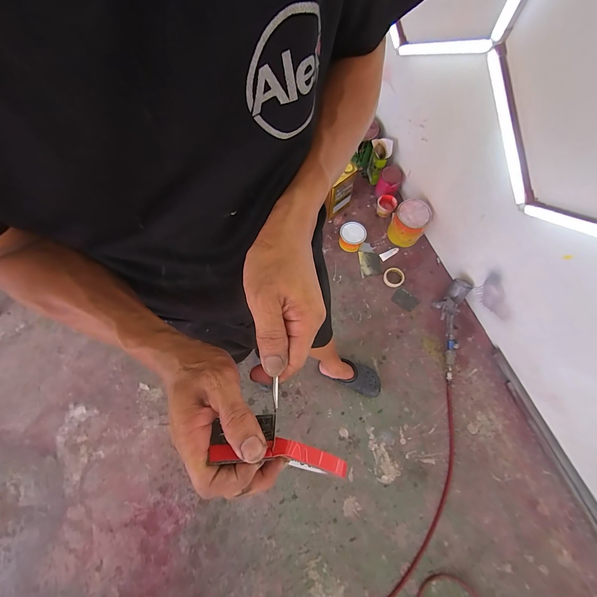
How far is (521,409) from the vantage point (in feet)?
4.033

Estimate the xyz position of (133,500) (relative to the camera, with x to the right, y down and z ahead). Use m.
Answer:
(-0.640, 0.781, 1.134)

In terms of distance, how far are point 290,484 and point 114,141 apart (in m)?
1.233

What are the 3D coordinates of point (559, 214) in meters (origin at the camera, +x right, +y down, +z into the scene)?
(0.733, -0.235, 0.833)

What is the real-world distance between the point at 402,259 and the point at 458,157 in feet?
1.627

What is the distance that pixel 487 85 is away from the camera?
93.6 cm

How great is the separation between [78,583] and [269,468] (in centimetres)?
145.4

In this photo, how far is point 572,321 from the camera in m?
0.937

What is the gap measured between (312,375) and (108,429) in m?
0.876

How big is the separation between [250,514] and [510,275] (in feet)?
4.323

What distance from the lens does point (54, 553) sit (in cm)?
109.1

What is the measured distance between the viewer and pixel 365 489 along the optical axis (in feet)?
3.720

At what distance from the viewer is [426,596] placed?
1.029 metres

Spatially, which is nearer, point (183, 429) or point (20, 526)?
point (183, 429)

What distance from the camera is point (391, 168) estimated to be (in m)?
1.550

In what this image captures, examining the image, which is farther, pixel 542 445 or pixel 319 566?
pixel 542 445

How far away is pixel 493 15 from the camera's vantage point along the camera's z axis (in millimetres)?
853

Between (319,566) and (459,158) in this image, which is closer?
(319,566)

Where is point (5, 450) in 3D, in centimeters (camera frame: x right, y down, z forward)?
(-120.2, 62.5, 120.0)

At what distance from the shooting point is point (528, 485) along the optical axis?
3.759ft

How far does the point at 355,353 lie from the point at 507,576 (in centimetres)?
92.5
